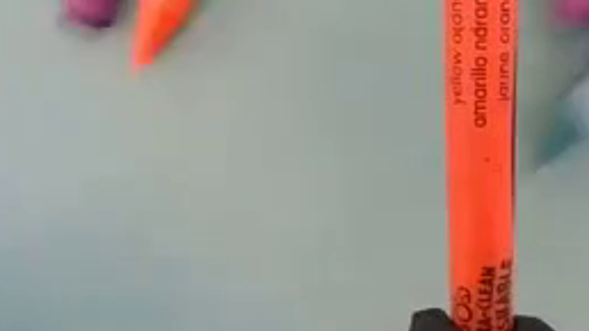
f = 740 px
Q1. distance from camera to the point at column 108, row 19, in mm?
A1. 137

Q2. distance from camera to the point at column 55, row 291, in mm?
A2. 152

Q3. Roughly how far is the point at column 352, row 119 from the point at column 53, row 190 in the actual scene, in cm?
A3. 5.8

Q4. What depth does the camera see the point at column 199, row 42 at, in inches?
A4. 5.3

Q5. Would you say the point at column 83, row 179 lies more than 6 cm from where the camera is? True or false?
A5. true

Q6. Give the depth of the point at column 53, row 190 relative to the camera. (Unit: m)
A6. 0.147

